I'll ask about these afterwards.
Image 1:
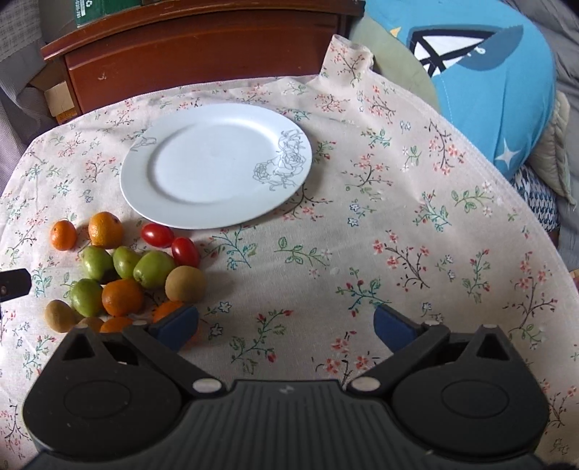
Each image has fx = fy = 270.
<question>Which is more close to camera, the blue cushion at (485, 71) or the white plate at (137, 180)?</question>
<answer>Pretty sure it's the blue cushion.</answer>
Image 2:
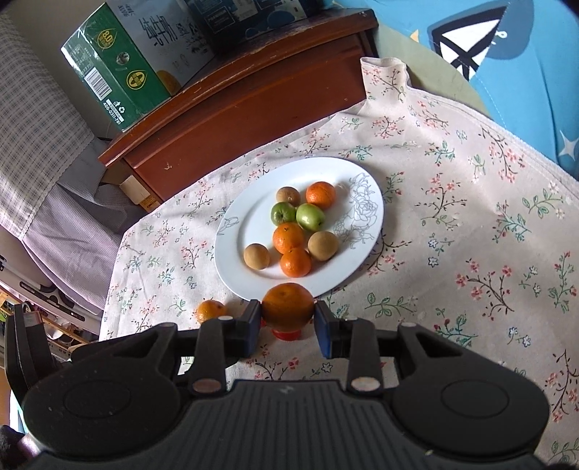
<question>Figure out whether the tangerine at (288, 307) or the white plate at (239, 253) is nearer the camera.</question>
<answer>The tangerine is nearer.</answer>
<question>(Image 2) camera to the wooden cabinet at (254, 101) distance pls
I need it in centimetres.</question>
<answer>That's 36.2 cm.</answer>
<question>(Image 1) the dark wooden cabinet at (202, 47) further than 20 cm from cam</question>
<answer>Yep.</answer>
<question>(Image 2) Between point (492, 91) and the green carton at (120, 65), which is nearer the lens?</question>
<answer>Point (492, 91), by the look of it.</answer>
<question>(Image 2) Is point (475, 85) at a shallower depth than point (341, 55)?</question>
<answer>Yep.</answer>
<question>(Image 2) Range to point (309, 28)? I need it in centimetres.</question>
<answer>The camera is 27.1 cm from point (309, 28).</answer>
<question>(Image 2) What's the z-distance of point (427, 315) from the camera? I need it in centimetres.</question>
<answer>Roughly 19.0 cm from the viewpoint.</answer>
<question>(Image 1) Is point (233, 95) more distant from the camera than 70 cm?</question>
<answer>Nope.</answer>
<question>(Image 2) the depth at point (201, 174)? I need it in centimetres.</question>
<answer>44.7 cm or so.</answer>
